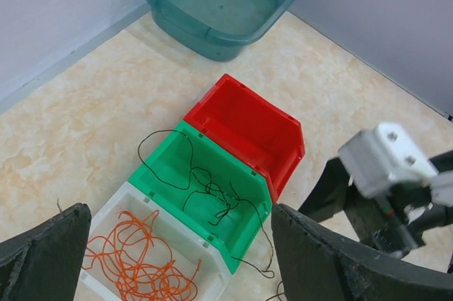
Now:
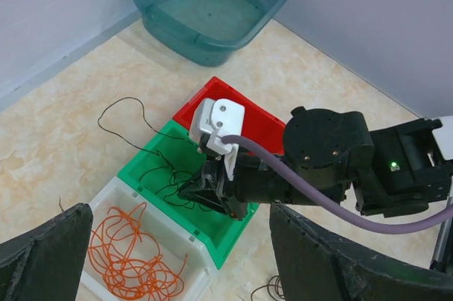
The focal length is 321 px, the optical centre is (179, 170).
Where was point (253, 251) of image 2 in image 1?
[263, 253]
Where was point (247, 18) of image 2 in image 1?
[260, 10]
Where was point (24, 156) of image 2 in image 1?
[32, 154]
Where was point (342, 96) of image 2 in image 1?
[358, 91]
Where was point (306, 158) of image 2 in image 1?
moved
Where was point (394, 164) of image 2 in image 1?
moved
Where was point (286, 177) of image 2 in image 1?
moved
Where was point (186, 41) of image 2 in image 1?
[197, 36]
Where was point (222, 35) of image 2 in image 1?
[233, 28]
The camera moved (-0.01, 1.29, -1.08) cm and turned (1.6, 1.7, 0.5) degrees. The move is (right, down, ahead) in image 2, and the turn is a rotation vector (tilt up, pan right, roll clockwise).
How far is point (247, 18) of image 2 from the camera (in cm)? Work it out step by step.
Same point in image 1: (260, 10)
Lens distortion: small
Without the rotation = (260, 10) rotated by (-1.6, -1.7, -0.5) degrees = (248, 21)
Shift in y = 21 - 18 = 3 px, too small to triangulate
Estimated depth ≈ 73.2 cm
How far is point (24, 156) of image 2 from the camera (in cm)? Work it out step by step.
Same point in image 1: (32, 154)
Lens distortion: small
Without the rotation = (32, 154) rotated by (-1.6, -1.7, -0.5) degrees = (20, 164)
Shift in y = 164 - 156 = 8 px, too small to triangulate
Estimated depth ≈ 47.4 cm
